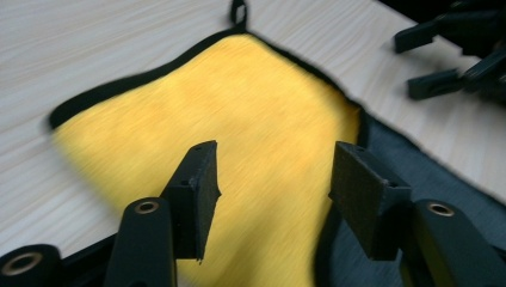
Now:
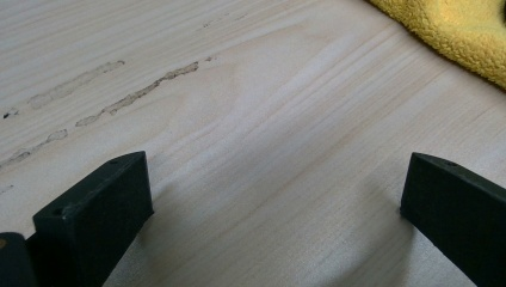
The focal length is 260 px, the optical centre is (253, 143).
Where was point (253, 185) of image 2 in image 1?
out of view
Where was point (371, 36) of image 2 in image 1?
out of view
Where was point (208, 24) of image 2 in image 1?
out of view
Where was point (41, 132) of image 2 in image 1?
out of view
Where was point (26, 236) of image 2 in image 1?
on the gripper
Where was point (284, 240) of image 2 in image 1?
out of view
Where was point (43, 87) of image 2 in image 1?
out of view
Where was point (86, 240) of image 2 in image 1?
on the gripper
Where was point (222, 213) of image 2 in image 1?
out of view
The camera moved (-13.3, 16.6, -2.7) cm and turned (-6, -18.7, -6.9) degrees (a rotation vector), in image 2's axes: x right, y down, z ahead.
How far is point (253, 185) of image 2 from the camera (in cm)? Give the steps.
Same point in image 1: out of view, so can't triangulate
Depth by eye ≈ 10.1 cm
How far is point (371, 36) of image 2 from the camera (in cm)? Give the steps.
Same point in image 1: out of view, so can't triangulate
Depth by eye ≈ 13.8 cm
